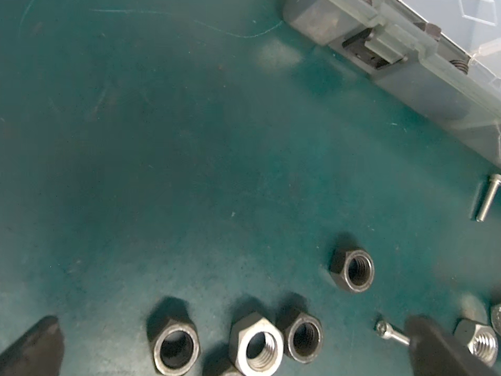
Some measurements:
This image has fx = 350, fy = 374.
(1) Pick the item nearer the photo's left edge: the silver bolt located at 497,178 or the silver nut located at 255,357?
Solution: The silver nut
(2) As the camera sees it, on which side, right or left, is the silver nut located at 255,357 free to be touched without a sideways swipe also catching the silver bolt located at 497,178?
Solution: Left
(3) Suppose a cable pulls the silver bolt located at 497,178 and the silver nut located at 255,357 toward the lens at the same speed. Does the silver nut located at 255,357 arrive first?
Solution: Yes
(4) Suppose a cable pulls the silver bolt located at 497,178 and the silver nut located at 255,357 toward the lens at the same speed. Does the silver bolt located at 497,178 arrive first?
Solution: No
